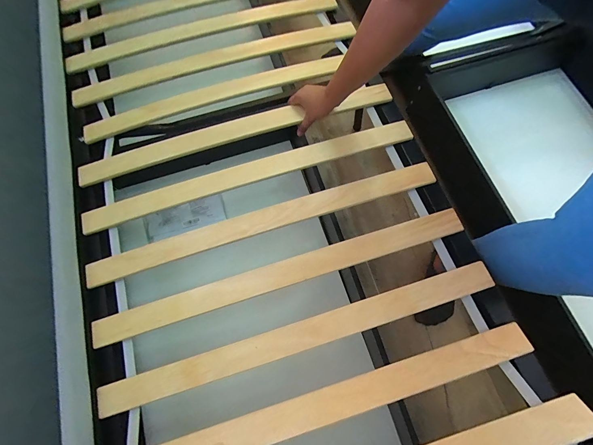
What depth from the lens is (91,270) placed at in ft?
1.797

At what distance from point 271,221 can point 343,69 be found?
1.042 ft

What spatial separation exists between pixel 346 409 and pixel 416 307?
207 millimetres

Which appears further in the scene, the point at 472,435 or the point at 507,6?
the point at 507,6

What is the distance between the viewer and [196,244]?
0.558 metres

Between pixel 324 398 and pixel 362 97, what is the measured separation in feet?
2.073

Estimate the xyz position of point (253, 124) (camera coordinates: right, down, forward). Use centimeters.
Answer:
(-9.9, -22.7, 65.3)

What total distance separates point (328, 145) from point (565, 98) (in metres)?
0.861

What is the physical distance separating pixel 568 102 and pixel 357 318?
3.309 ft

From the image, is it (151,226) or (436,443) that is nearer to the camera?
(436,443)

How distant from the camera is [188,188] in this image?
0.594 m

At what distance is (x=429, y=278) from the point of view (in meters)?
0.536

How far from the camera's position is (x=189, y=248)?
55.8 centimetres

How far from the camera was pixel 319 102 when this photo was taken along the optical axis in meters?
0.595

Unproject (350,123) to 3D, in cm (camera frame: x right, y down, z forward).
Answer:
(18.3, -33.7, 96.4)

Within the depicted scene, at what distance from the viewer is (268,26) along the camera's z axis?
31.77 inches

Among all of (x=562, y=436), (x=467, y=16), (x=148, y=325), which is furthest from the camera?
(x=467, y=16)

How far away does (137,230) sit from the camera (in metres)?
0.779

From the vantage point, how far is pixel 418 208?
594 mm

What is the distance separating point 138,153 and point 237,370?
0.489 m

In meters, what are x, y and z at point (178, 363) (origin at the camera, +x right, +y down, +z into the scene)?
(-0.206, 0.247, 0.495)

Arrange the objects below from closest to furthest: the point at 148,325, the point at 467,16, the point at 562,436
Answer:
the point at 562,436, the point at 148,325, the point at 467,16

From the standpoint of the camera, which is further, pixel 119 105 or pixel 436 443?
pixel 119 105
